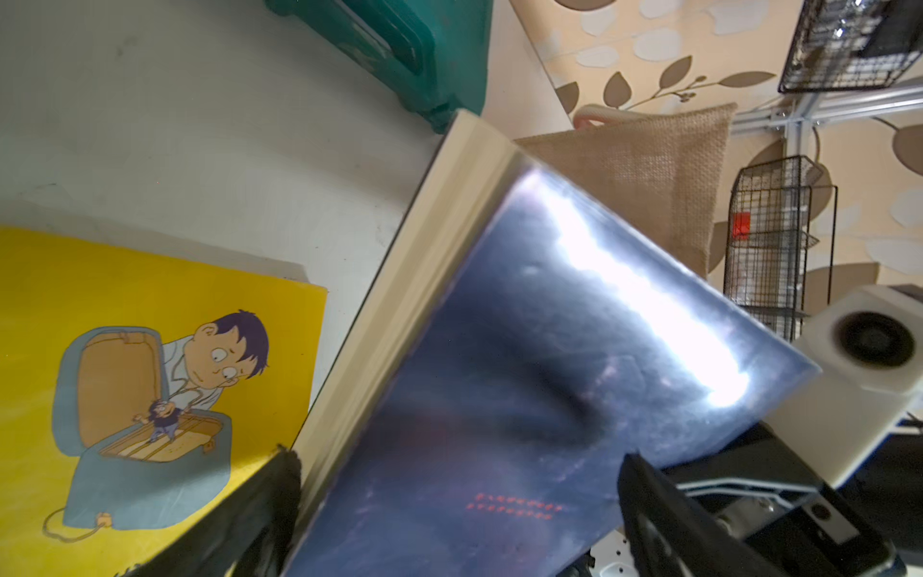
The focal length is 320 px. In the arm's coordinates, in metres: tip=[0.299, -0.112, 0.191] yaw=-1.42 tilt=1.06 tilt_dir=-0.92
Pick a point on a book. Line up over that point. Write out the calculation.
Book: pixel (540, 351)
Going straight down, the gripper lands at: (220, 378)
Error right in the image ~ 0.004 m
Error up in the image ~ 0.035 m
Image right, in the arm's axes = (cos(yaw), sin(yaw)) = (cos(-1.42), sin(-1.42)) = (0.150, -0.989)
Image up, in the arm's axes = (-sin(yaw), cos(yaw)) = (0.989, 0.150)
Move = error right * image right + error up * image up = 0.004 * (0.150, -0.989) + 0.035 * (0.989, 0.150) = (0.035, 0.001) m
Goal = tip + move = (0.299, -0.112) + (0.035, 0.001) = (0.334, -0.111) m
Length of the move = sqrt(0.035**2 + 0.001**2) = 0.035 m
Lined up already (within 0.02 m)? 0.035 >= 0.02, so no
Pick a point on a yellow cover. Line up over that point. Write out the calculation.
Yellow cover: pixel (78, 289)
Going straight down, the gripper lands at: (220, 378)
Error right in the image ~ -0.049 m
Error up in the image ~ 0.049 m
Image right, in the arm's axes = (cos(yaw), sin(yaw)) = (cos(-1.42), sin(-1.42)) = (0.150, -0.989)
Image up, in the arm's axes = (-sin(yaw), cos(yaw)) = (0.989, 0.150)
Move = error right * image right + error up * image up = -0.049 * (0.150, -0.989) + 0.049 * (0.989, 0.150) = (0.041, 0.056) m
Goal = tip + move = (0.299, -0.112) + (0.041, 0.056) = (0.340, -0.056) m
Length of the move = sqrt(0.041**2 + 0.056**2) = 0.069 m
Lined up already (within 0.02 m)? 0.069 >= 0.02, so no
